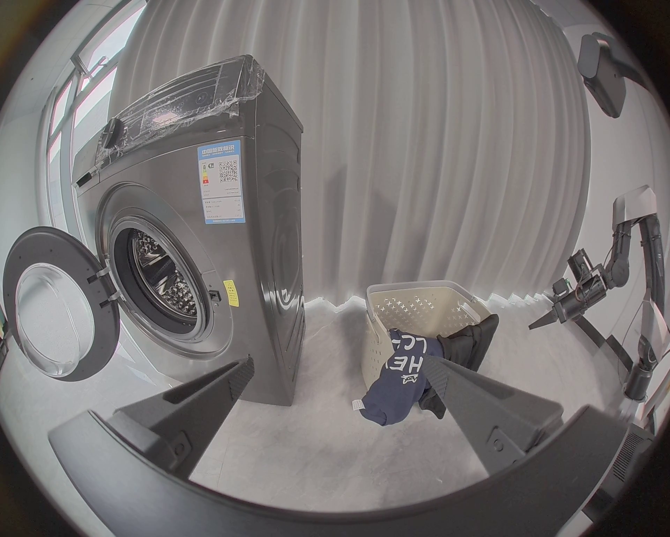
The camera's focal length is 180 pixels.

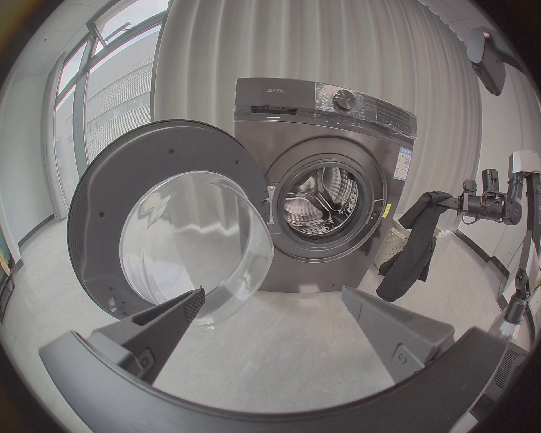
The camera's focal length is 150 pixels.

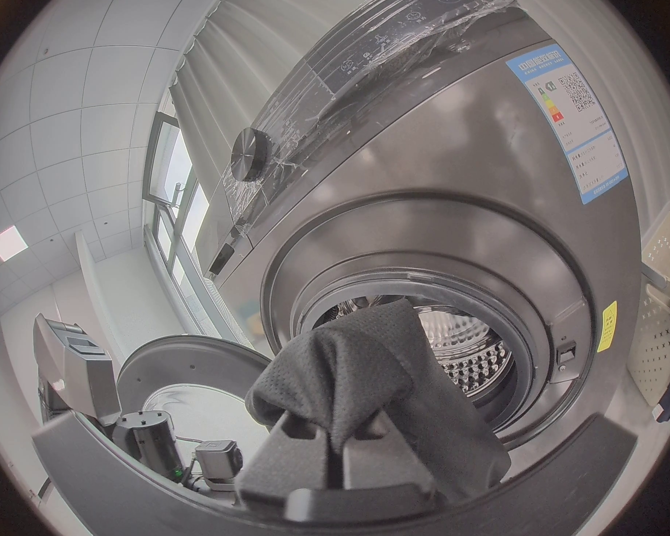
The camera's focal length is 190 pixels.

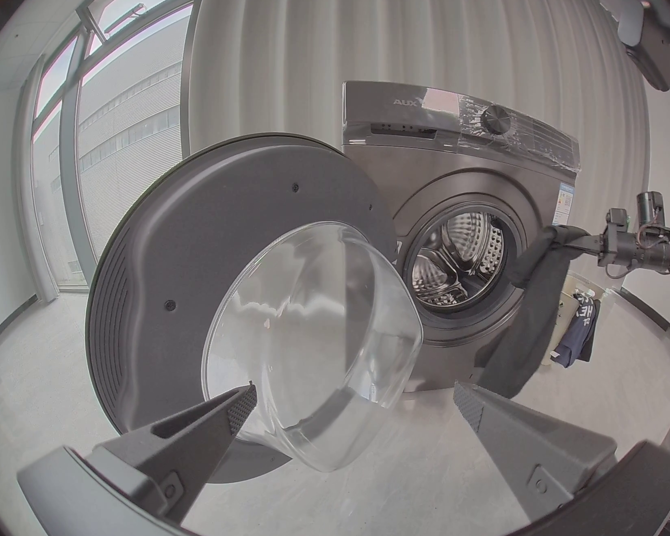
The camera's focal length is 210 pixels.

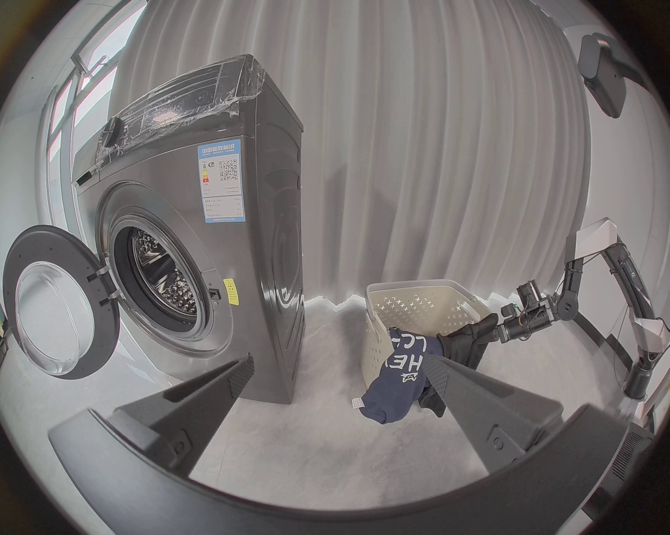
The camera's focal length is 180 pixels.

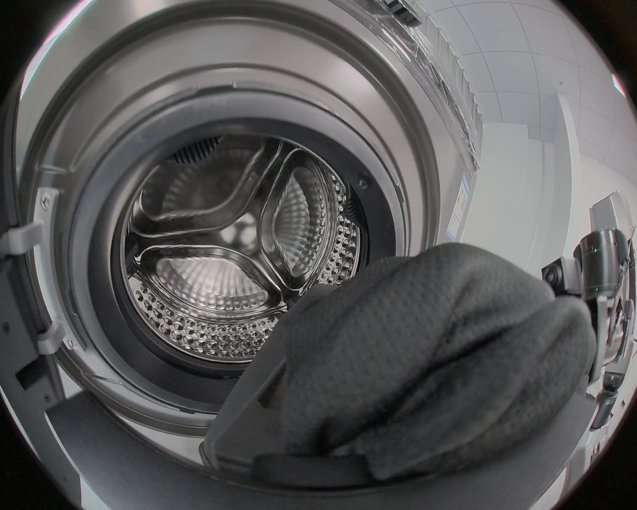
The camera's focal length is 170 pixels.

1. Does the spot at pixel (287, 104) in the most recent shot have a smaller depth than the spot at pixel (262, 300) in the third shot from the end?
Yes
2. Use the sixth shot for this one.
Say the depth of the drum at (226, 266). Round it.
Around 40 centimeters
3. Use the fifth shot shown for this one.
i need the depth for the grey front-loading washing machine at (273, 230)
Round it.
Around 34 centimeters
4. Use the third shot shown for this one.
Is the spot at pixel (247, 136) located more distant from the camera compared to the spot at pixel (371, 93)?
Yes
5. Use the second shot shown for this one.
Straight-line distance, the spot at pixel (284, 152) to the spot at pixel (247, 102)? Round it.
Around 17 centimeters
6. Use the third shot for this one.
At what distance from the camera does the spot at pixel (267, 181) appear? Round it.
Around 18 centimeters
